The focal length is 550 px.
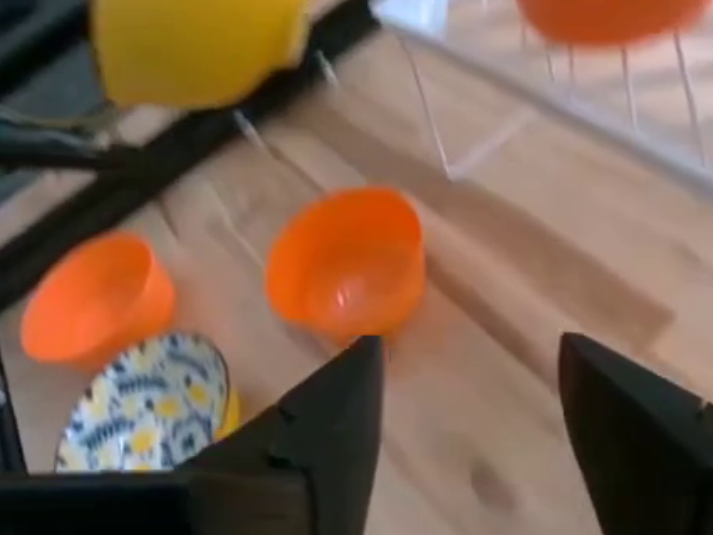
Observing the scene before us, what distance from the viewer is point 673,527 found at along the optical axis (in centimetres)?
6.1

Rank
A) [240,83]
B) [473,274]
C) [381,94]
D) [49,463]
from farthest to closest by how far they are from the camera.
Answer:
[381,94] → [49,463] → [473,274] → [240,83]

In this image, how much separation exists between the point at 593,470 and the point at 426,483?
0.822 feet

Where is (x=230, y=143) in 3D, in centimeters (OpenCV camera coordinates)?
(-13.0, -13.1, 59.5)

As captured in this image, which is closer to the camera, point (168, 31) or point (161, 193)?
point (168, 31)

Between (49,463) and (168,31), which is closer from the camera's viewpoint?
(168,31)

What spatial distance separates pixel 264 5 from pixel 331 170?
0.320 m

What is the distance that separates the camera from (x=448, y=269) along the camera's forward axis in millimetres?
396

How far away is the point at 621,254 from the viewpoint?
1.138 ft

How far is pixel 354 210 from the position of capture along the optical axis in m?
0.422

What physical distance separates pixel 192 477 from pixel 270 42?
190 millimetres

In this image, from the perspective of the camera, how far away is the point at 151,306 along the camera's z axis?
45.2cm

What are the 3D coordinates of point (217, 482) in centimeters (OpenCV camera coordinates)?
(-1.0, 1.5, 3.9)

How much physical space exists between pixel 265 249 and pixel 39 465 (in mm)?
233

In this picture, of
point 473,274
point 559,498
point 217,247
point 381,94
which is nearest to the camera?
point 559,498

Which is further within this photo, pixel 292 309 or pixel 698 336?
pixel 292 309

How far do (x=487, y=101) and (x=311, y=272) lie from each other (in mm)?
225

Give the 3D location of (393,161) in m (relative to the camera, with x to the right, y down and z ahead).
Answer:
(0.034, -0.094, 0.484)

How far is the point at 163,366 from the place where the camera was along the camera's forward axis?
1.334ft

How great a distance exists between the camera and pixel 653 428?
0.065 meters

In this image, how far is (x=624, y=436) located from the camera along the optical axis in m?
0.072

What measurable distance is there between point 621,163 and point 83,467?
424 millimetres

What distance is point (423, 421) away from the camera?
33.8 cm
